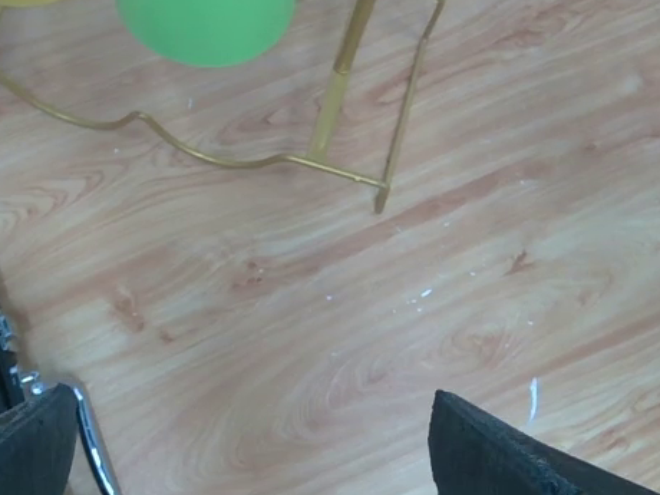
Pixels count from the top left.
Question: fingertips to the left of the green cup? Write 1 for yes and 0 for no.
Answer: 0

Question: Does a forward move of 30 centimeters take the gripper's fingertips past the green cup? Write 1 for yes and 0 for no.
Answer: 1

